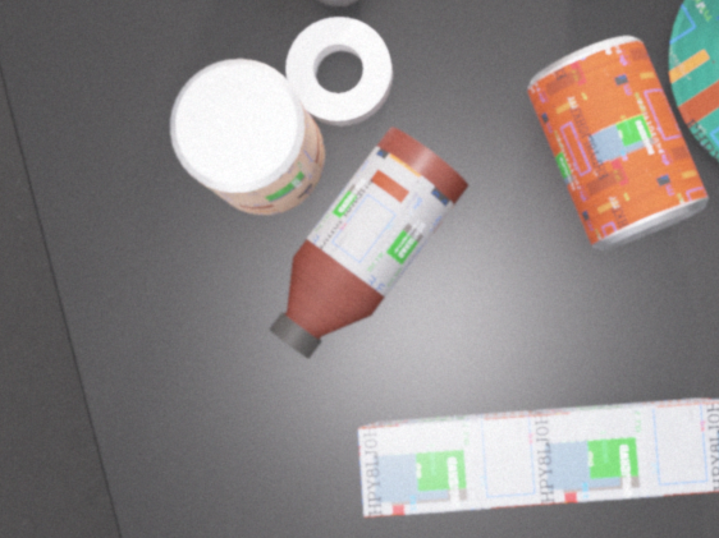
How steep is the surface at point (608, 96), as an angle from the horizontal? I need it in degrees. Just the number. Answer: 1
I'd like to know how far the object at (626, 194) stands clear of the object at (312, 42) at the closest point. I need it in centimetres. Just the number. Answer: 8.6
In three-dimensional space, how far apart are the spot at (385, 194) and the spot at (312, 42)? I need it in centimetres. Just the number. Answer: 11.8
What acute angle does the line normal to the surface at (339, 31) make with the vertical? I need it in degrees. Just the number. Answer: 0
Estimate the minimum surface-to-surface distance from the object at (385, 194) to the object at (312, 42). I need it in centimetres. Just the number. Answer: 2.0
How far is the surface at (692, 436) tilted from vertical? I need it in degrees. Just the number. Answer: 90
